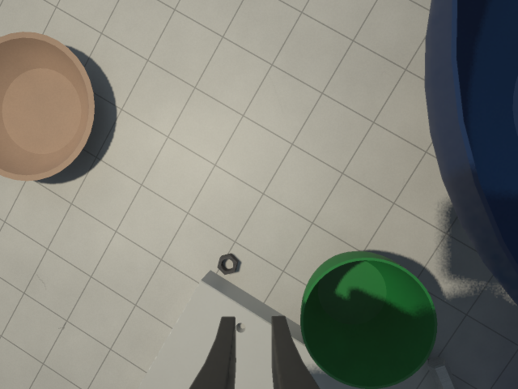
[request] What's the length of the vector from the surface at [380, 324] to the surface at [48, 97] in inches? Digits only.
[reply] 8.3
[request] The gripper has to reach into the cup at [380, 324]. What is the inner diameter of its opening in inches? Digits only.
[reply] 2.0
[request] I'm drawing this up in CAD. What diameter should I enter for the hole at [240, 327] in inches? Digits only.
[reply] 0.2
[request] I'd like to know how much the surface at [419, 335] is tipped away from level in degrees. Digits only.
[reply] 86
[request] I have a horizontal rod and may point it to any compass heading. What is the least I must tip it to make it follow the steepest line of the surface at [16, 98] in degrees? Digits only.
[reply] 0
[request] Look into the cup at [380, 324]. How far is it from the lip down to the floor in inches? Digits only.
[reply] 1.6
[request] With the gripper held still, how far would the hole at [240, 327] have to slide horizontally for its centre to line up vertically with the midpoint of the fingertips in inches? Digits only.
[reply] 1.2
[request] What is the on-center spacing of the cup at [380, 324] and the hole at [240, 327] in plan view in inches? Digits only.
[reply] 2.2
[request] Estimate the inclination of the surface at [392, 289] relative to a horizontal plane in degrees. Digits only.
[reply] 67
